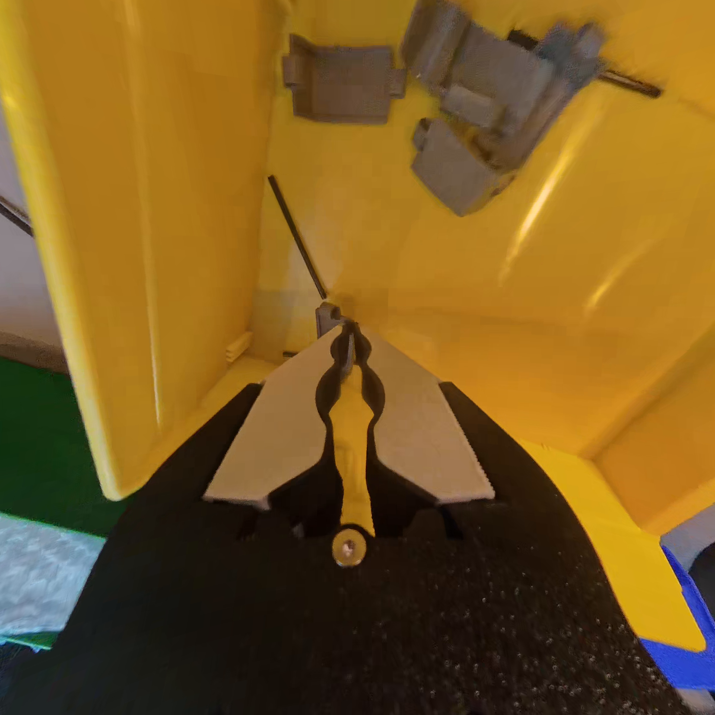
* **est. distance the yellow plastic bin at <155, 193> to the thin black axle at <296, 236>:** 0.075m.
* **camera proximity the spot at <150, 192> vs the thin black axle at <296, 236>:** The spot at <150, 192>.
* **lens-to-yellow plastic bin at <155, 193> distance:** 0.088m.
